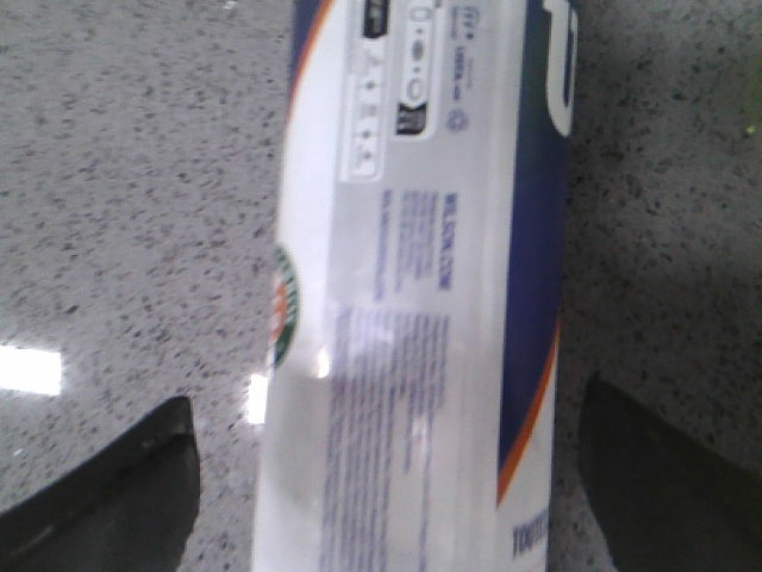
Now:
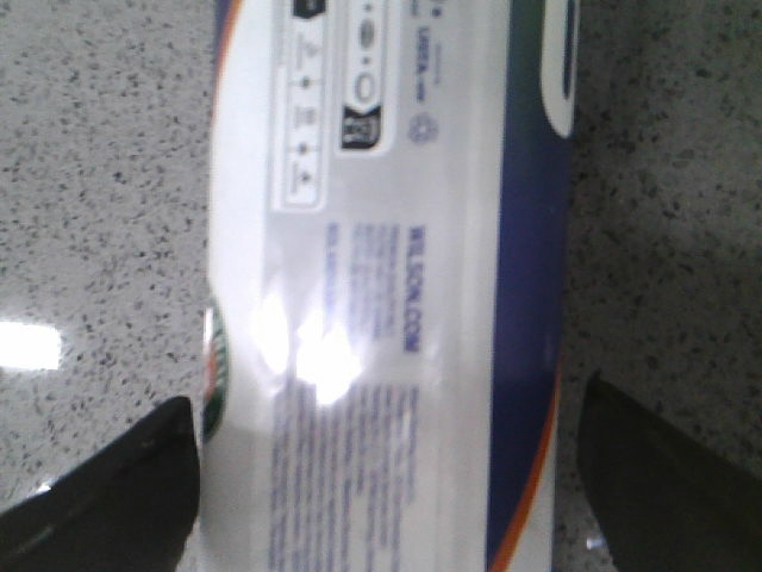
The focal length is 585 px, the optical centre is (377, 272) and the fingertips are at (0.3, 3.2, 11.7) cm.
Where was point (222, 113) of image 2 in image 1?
[299, 110]
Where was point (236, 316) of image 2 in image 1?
[305, 266]
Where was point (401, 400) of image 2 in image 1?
[436, 325]
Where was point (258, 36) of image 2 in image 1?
[333, 51]
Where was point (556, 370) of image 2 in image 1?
[556, 315]
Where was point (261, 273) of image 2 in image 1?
[328, 230]
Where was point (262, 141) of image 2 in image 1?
[333, 129]
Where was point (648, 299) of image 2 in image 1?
[634, 283]
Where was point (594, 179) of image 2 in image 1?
[589, 182]
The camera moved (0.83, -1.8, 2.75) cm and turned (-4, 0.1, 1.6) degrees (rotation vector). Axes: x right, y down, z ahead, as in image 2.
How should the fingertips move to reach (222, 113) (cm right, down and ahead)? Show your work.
Match in image 1: (299, 110)
Lens distortion: small
Corrected for the turn = (299, 110) rotated by (4, -0.1, -1.6) degrees = (291, 67)
Disparity in x = 291 - 222 = 69 px
Pixels from centre = 291 - 377 = -86 px
Depth = (focal length * move right - pixels from centre * move ahead) / disparity = (585 * 0.83 - (-86) * 2.75) / 69 = (485.55 - (-236.5)) / 69 = 722.05 / 69 = 10.5 cm
Right of the camera = (x - centre x) * depth / focal length = (222 - 377) * 10.5 / 585 = -2.8 cm
Down from the camera = (y - centre y) * depth / focal length = (113 - 272) * 10.5 / 585 = -2.9 cm
From the fingertips = (right, down, depth) - fingertips = (-2.8, -2.9, 10.5) - (0.3, 3.2, 11.7) = (-3.1, -6.1, -1.2) cm
Between the fingers? no
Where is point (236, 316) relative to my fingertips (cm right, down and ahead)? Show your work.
Match in image 1: (305, 266)
Lens distortion: small
Corrected for the turn = (305, 266) rotated by (4, -0.1, -1.6) degrees = (303, 227)
Disparity in y = 227 - 316 = -89 px
Pixels from centre = 227 - 272 = -45 px
Depth = (focal length * move down - pixels from centre * move ahead) / disparity = (585 * (-1.8) - (-45) * 2.75) / (-89) = (-1053 - (-123.75)) / (-89) = -929.25 / (-89) = 10.4 cm
Right of the camera = (x - centre x) * depth / focal length = (236 - 377) * 10.4 / 585 = -2.5 cm
Down from the camera = (y - centre y) * depth / focal length = (316 - 272) * 10.4 / 585 = 0.8 cm
From the fingertips = (right, down, depth) - fingertips = (-2.5, 0.8, 10.4) - (0.3, 3.2, 11.7) = (-2.8, -2.4, -1.3) cm
Between the fingers? no
